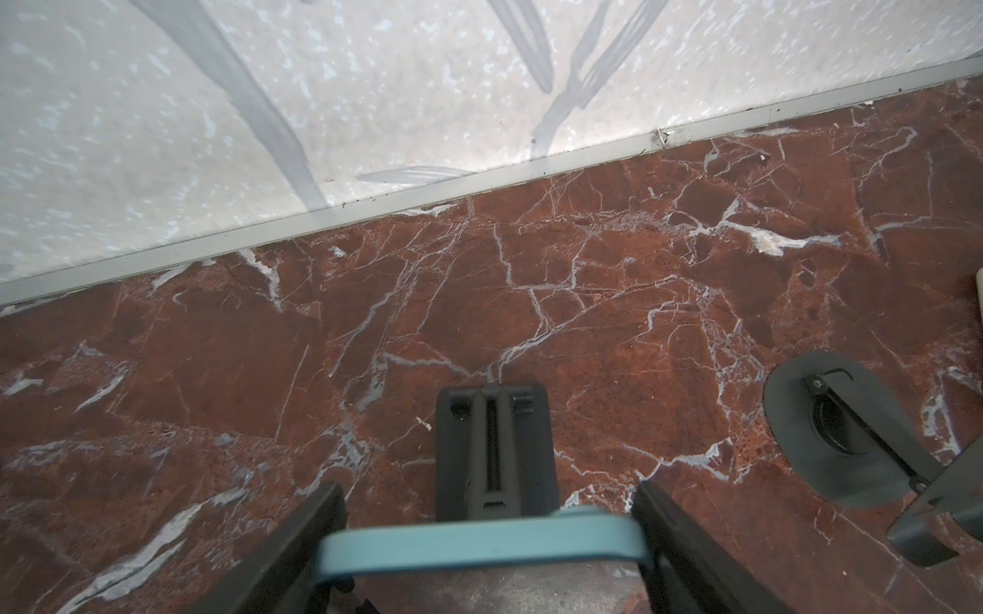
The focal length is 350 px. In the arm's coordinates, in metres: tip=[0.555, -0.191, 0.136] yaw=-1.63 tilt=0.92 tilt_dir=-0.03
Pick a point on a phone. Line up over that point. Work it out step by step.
Phone: pixel (479, 548)
Spot straight below the gripper: (487, 505)
Error right in the picture ≈ 0.000 m
Error up in the picture ≈ -0.005 m
Picture right, in the arm's axes = (cos(yaw), sin(yaw)) = (cos(-1.63), sin(-1.63)) = (-0.059, -0.998)
Picture up, in the arm's axes = (-sin(yaw), cos(yaw)) = (0.998, -0.059)
Move = error right * picture right + error up * picture up = 0.000 * (-0.059, -0.998) + (-0.005) * (0.998, -0.059) = (-0.005, 0.000) m
Target = tip + move = (0.555, -0.191) + (-0.005, 0.000) = (0.550, -0.191) m
Length of the move = sqrt((-0.005)^2 + 0.000^2) = 0.005 m
Lined up before moving (within 0.02 m)? 0.005 < 0.02, so yes
